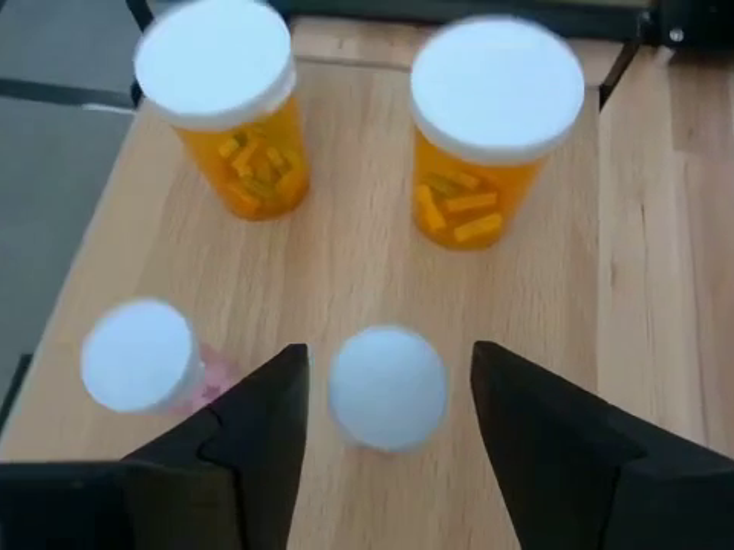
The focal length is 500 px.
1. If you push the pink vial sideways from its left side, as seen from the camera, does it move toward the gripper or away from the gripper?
toward the gripper
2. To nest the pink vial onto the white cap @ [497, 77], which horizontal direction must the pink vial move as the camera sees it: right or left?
right
